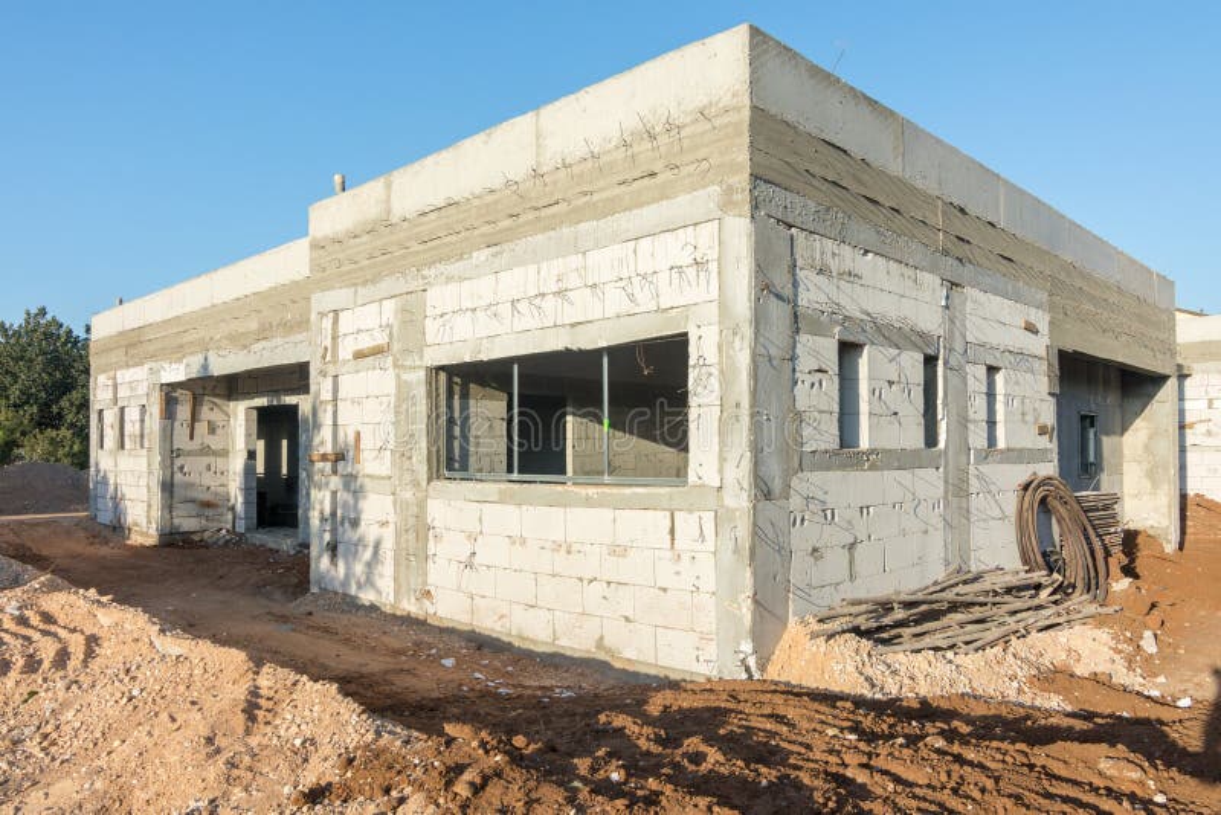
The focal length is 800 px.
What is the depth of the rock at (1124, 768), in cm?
456.4
